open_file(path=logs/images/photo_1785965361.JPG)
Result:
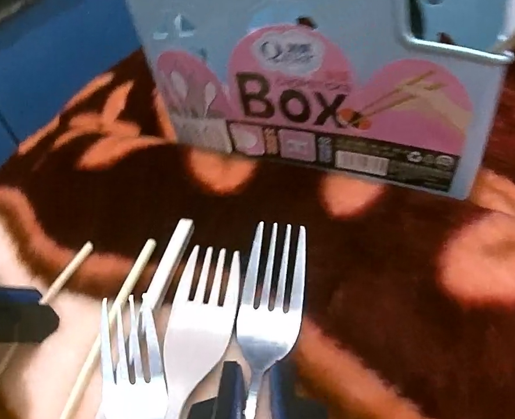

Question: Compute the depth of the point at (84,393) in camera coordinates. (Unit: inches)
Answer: 4.6 inches.

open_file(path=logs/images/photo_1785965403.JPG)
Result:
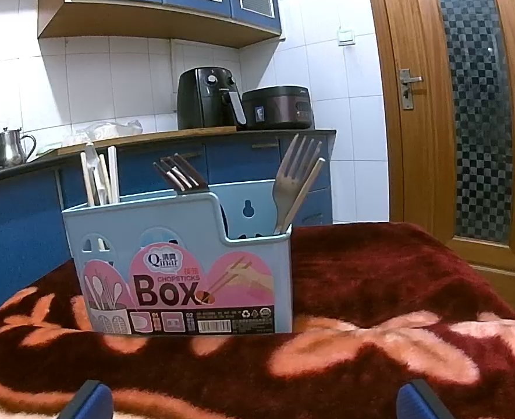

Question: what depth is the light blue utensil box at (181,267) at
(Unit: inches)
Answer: 10.2 inches.

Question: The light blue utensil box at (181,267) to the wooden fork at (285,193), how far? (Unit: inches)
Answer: 3.7 inches.

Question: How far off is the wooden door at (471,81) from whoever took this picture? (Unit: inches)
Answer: 46.9 inches.

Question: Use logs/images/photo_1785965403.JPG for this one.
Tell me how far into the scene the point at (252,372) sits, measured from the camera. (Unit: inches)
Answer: 8.2 inches.

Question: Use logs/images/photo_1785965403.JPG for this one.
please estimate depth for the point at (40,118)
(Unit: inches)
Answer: 43.6 inches.

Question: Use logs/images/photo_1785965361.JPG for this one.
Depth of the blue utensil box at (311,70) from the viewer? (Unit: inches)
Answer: 5.8 inches.

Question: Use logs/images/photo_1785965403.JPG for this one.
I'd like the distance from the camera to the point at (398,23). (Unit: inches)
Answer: 51.8 inches.

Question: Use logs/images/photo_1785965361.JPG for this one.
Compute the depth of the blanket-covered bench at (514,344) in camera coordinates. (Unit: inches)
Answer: 4.0 inches.

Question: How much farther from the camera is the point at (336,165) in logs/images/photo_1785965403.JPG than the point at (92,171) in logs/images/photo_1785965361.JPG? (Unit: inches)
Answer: 56.8 inches.

